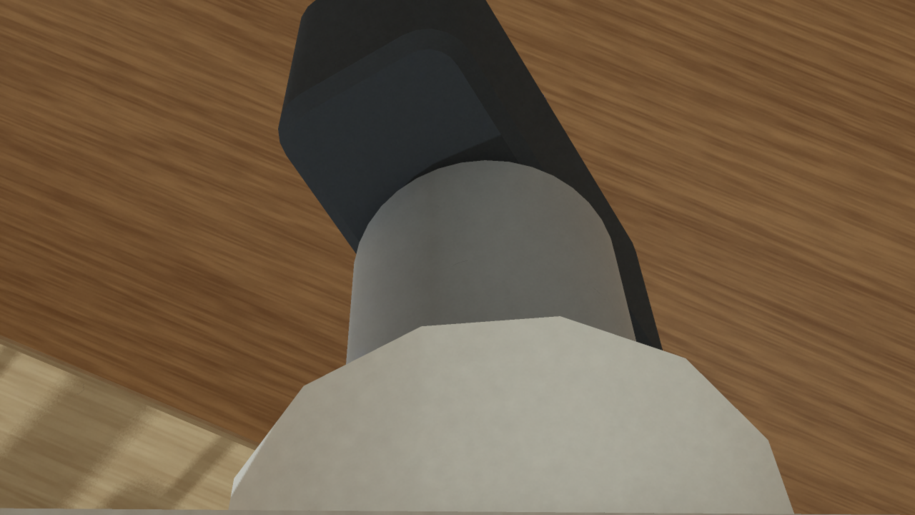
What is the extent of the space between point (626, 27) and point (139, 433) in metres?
0.819

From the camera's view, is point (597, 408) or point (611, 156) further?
point (611, 156)

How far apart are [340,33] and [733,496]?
13.7 cm

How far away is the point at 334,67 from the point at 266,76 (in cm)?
112.4

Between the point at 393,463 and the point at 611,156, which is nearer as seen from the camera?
the point at 393,463

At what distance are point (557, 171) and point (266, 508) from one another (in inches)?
4.79

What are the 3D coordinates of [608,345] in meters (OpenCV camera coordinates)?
(0.018, 0.011, 0.180)

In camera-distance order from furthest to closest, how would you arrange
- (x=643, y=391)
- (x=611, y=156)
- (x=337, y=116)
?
(x=611, y=156)
(x=337, y=116)
(x=643, y=391)

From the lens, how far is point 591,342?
179 millimetres

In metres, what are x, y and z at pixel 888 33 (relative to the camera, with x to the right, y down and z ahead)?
(0.393, -0.205, 1.366)

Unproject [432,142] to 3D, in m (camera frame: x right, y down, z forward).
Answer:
(-0.004, -0.020, 0.257)

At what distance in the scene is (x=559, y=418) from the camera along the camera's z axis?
6.40 inches

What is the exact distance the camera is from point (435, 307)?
0.215m

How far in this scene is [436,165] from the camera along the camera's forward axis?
10.19 inches

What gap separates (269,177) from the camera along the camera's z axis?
1352 millimetres

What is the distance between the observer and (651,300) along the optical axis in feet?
4.394

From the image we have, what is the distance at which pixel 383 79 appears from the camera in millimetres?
251

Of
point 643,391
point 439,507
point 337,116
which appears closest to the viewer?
point 439,507

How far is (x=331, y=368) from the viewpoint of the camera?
4.373ft

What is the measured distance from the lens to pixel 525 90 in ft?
0.952

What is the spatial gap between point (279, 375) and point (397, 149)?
1.092 metres

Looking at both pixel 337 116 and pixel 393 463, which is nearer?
pixel 393 463

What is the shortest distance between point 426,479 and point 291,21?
1246mm
